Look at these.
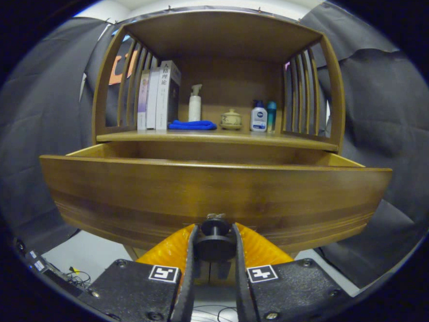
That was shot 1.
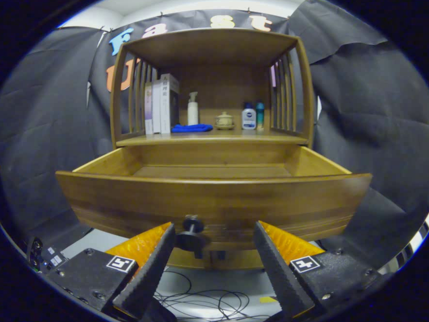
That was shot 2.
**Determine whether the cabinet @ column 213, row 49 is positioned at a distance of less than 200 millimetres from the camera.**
no

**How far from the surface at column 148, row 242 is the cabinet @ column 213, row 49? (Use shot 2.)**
around 643 millimetres

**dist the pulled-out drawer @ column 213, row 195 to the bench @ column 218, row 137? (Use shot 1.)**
around 157 millimetres

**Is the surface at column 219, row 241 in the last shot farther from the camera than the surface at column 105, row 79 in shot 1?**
no

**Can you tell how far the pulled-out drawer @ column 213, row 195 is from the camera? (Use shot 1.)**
around 133 millimetres

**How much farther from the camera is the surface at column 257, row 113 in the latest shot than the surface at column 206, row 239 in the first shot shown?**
551 millimetres

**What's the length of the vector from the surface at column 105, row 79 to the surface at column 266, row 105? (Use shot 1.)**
around 560 millimetres

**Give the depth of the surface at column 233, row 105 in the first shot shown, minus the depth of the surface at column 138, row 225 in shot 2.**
399 millimetres

